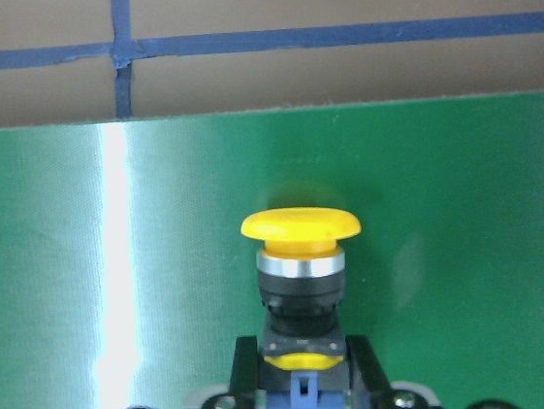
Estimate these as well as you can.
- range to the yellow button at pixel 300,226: 14.2 centimetres
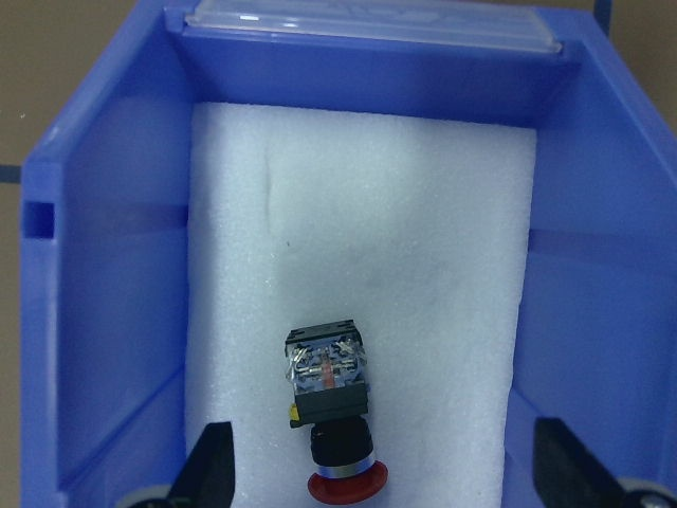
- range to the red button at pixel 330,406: 21.7 centimetres
